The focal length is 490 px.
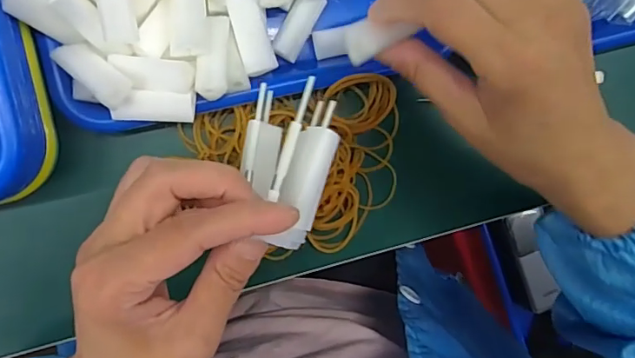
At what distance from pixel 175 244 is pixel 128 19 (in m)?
0.12

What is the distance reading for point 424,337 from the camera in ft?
1.13

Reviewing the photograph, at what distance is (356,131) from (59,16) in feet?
0.59

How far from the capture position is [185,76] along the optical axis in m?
0.26

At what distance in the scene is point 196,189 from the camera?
0.20 m

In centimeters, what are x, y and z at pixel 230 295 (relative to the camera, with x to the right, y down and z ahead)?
(-3.7, 5.0, 20.9)

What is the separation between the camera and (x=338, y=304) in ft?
1.47

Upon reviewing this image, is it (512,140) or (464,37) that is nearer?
(464,37)

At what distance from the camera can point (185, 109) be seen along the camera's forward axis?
0.857 ft

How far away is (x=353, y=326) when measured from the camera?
36.8 cm

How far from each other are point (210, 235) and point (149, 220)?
1.15 inches

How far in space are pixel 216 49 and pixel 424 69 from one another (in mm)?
112

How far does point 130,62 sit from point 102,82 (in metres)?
0.02

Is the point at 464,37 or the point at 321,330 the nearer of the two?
the point at 464,37

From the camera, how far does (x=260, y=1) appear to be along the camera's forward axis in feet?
0.91

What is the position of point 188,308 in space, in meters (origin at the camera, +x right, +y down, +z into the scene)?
(-0.054, 0.054, 0.203)

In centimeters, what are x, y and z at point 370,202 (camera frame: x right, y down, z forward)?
(3.5, 1.6, 32.8)

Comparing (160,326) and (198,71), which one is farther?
(198,71)

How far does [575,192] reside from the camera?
238mm

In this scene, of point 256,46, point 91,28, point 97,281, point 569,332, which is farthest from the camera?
point 569,332

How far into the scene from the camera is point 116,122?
0.874 ft

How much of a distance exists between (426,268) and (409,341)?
18.7 cm

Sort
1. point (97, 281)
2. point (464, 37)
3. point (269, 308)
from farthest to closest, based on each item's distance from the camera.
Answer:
point (269, 308) > point (464, 37) > point (97, 281)
